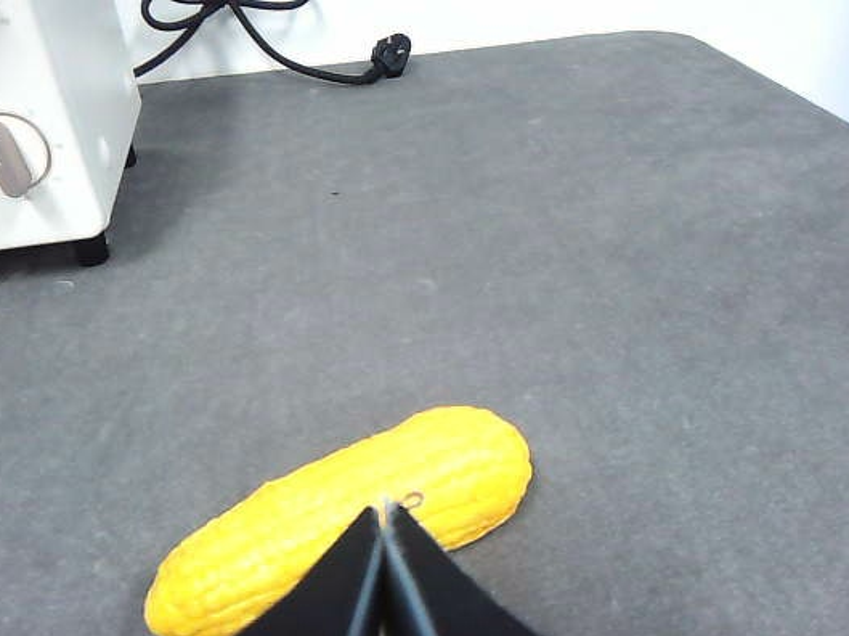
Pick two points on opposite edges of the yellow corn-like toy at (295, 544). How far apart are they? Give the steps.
Actual span ~ 13.4 cm
Endpoints: (145, 614), (524, 440)
Span in pixels = sqrt((524 - 145)**2 + (614 - 440)**2) = 417 px
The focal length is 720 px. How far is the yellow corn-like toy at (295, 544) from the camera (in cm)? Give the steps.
Depth = focal length * actual span / span in pixels = 720 * 13.4 / 417 = 23.1 cm
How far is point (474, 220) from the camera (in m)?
0.447
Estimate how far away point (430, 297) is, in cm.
38.3
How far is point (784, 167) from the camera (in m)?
0.480
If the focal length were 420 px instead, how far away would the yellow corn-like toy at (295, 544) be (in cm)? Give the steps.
Depth = focal length * actual span / span in pixels = 420 * 13.4 / 417 = 13.5 cm
